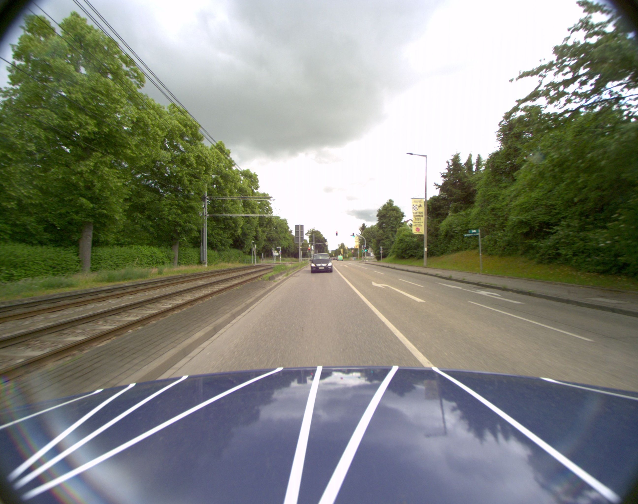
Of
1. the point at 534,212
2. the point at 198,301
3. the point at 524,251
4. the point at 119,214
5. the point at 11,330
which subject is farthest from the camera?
the point at 119,214

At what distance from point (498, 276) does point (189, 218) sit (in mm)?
24565

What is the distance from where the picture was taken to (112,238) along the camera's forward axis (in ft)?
48.7

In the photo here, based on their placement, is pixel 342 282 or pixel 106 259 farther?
pixel 106 259

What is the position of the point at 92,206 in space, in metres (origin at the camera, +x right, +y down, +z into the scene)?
(-12.60, -2.65, 12.37)

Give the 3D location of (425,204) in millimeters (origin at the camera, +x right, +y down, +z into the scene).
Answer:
(11585, -5515, 24739)

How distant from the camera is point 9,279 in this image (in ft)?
31.7

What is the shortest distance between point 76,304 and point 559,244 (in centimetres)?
2112

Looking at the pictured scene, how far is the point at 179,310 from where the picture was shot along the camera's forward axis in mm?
6343

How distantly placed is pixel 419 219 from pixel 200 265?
23903 mm

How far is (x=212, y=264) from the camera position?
2709 cm

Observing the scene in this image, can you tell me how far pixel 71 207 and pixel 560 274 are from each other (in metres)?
24.9

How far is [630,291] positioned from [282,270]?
15.6 metres

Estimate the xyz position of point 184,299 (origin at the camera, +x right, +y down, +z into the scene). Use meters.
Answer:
(-5.20, 1.74, 8.60)

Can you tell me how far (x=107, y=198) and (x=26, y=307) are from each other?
7955 millimetres

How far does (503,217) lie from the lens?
53.1 feet

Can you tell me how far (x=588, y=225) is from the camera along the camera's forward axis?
1026cm

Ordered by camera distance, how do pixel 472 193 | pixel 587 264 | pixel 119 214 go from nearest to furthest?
pixel 587 264 → pixel 119 214 → pixel 472 193

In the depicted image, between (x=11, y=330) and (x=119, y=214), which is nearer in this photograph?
(x=11, y=330)

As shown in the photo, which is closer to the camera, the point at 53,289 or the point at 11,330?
the point at 11,330

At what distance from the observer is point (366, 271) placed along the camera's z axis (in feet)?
62.2

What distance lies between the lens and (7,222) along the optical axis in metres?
9.96

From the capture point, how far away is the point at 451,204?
24.1 m
